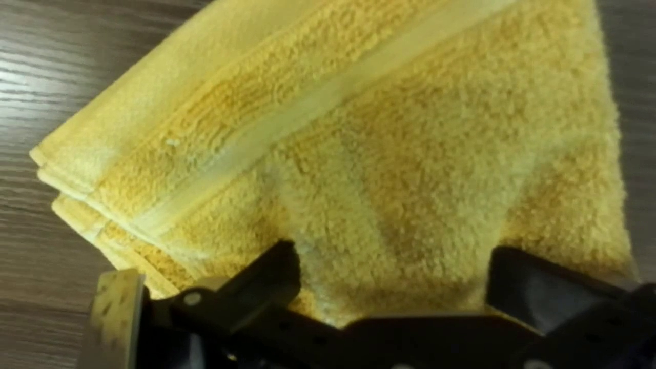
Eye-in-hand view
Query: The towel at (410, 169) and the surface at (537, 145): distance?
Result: 3.9cm
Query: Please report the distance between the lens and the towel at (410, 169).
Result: 12.1cm
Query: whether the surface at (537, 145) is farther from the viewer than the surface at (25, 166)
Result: no
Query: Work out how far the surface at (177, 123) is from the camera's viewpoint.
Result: 12.3cm
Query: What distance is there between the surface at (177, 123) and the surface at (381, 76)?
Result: 6.7cm
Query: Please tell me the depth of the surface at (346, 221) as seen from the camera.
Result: 13.0cm
